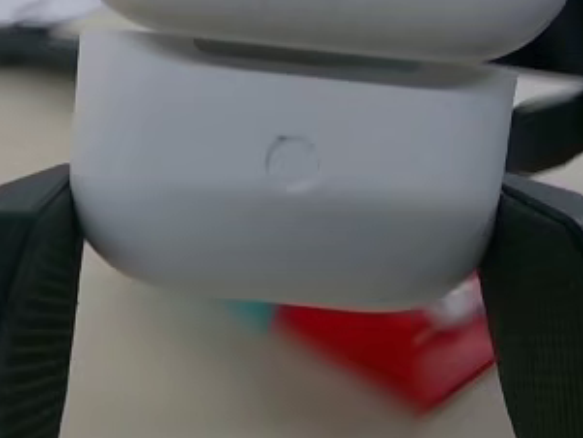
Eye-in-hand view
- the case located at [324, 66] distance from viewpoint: 0.085 m
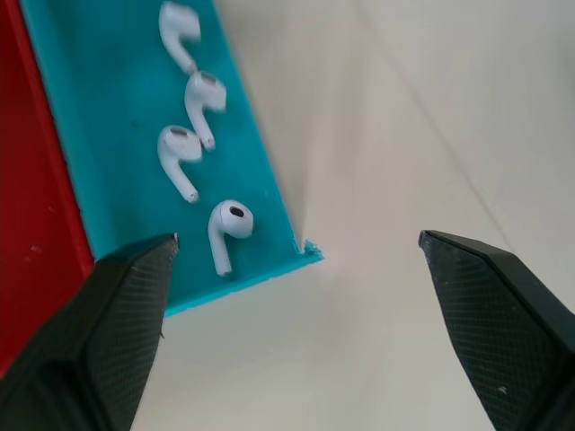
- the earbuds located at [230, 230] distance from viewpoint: 0.153 m
